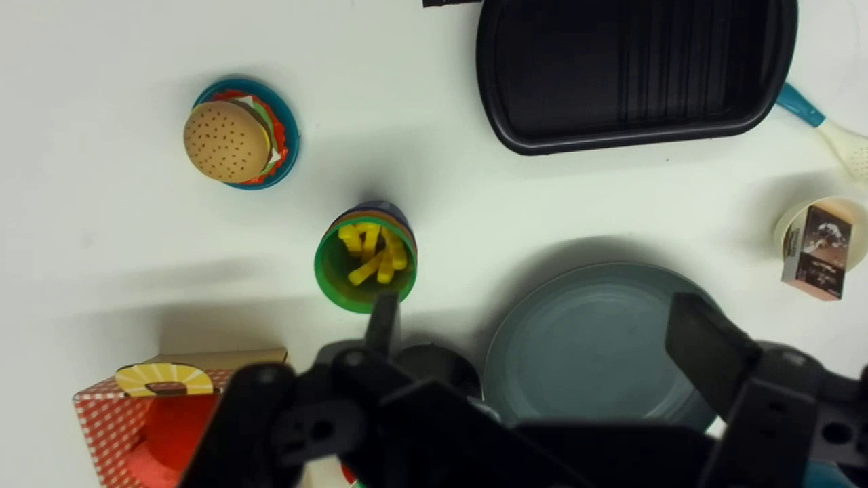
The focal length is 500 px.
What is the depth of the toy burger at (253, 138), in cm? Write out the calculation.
Real span: about 9.4 cm
Opposite edges: (191, 111), (296, 157)
Apparent span = sqrt((296 - 191)^2 + (157 - 111)^2) = 115 px
Distance = focal length * real span / apparent span = 500 * 9.4 / 115 = 40.9 cm
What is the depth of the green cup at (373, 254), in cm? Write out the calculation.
Real span: about 8.3 cm
Opposite edges: (315, 276), (414, 239)
Apparent span = sqrt((414 - 315)^2 + (276 - 239)^2) = 106 px
Distance = focal length * real span / apparent span = 500 * 8.3 / 106 = 39.2 cm
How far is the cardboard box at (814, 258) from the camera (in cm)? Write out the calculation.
Real span: about 8.0 cm
Opposite edges: (809, 293), (822, 209)
Apparent span = sqrt((822 - 809)^2 + (293 - 209)^2) = 85 px
Distance = focal length * real span / apparent span = 500 * 8.0 / 85 = 47.1 cm
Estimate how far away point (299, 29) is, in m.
0.431
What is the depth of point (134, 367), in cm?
41.3
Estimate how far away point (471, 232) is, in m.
0.493
